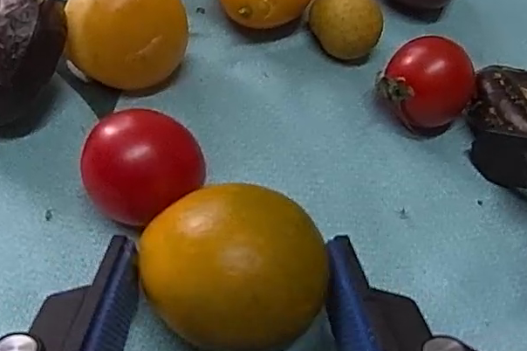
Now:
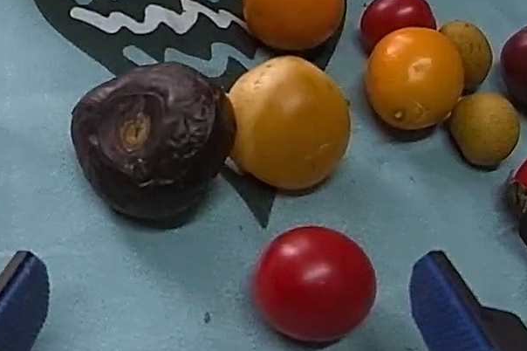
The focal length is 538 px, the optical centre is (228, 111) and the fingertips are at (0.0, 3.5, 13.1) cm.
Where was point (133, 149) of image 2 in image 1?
out of view
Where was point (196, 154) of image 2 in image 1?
[23, 54]
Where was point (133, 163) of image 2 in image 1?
out of view
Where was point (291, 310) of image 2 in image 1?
[114, 192]
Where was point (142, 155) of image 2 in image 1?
out of view
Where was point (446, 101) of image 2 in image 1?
out of view
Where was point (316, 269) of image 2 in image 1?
[137, 149]
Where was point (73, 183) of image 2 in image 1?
out of view
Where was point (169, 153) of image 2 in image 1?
out of view
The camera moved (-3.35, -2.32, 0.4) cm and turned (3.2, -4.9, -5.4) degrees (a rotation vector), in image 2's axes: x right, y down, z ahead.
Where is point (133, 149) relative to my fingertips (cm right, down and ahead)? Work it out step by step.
Same point in image 1: out of view, so can't triangulate
Depth by eye ≈ 14.2 cm
Right of the camera = (x − centre x) × depth ÷ focal length = (133 − 228) × 14.2 ÷ 538 = -2.5 cm
Down from the camera = (y − centre y) × depth ÷ focal length = (149 − 111) × 14.2 ÷ 538 = 1.0 cm
Offset = (right, down, depth) − fingertips = (-2.5, 1.0, 14.2) − (0.0, 3.5, 13.1) = (-2.5, -2.5, 1.1) cm
Would the fingertips close on that exact spot? no
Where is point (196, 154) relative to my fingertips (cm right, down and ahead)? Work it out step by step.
Same point in image 1: (23, 54)
Lens distortion: too large to triangulate
Depth by eye ≈ 13.8 cm
Right of the camera = (x − centre x) × depth ÷ focal length = (196 − 228) × 13.8 ÷ 538 = -0.8 cm
Down from the camera = (y − centre y) × depth ÷ focal length = (154 − 111) × 13.8 ÷ 538 = 1.1 cm
Offset = (right, down, depth) − fingertips = (-0.8, 1.1, 13.8) − (0.0, 3.5, 13.1) = (-0.8, -2.4, 0.7) cm
Would the fingertips close on that exact spot? no
